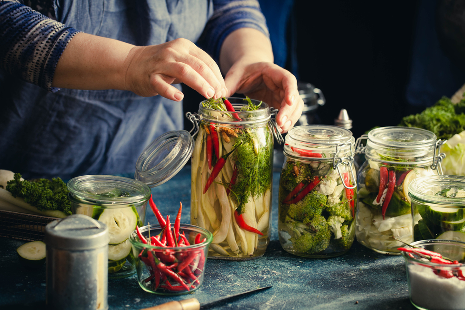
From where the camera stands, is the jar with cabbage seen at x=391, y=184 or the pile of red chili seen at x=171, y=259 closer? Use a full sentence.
Depth-wise, of the jar with cabbage seen at x=391, y=184 and the pile of red chili seen at x=171, y=259, the nearer is the pile of red chili.
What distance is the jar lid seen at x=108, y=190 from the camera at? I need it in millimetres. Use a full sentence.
Relative to the camera, the jar lid seen at x=108, y=190 sits at a depth of 819 millimetres.
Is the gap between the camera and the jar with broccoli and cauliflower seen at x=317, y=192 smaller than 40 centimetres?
no
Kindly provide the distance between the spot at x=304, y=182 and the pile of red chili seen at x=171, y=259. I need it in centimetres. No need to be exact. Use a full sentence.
A string stretched from the spot at x=304, y=182 to the pile of red chili seen at x=171, y=259 would measure 22 centimetres.
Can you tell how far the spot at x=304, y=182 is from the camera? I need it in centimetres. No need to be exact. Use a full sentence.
The range from the camera to the spot at x=304, y=182 is 85 centimetres.
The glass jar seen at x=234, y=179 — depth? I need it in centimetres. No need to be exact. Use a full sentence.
The glass jar seen at x=234, y=179 sits 83 centimetres from the camera.
